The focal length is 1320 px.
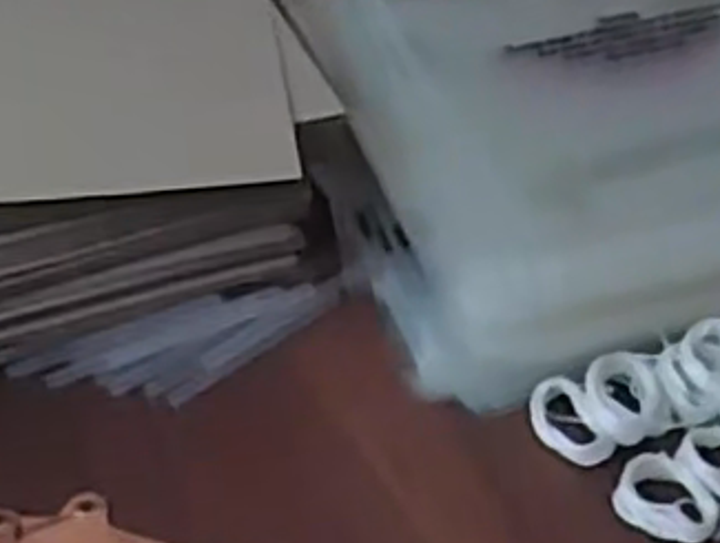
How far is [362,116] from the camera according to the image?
0.54 m

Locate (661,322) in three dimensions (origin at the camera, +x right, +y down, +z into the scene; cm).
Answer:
(11.3, 1.9, 48.6)

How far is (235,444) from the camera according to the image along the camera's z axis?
46.7cm

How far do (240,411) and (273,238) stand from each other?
0.07 m

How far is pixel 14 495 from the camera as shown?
17.72 inches

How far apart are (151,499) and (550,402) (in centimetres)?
14.4

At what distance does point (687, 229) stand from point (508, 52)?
0.12 metres

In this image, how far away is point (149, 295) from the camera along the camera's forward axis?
504mm

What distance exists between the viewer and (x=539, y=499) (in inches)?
17.50

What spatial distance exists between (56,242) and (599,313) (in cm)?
19.8

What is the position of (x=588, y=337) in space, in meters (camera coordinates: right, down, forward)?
(0.084, 0.024, 0.479)

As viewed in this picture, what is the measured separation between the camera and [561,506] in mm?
442

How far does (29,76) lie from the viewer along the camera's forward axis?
21.25 inches

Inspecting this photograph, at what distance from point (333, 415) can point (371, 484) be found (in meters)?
0.03

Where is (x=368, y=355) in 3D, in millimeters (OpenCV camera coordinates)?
(4, 32, 496)

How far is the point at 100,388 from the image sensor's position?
0.49 meters

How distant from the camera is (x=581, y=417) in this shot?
1.528 feet

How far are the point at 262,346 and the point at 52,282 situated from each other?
7.8 cm
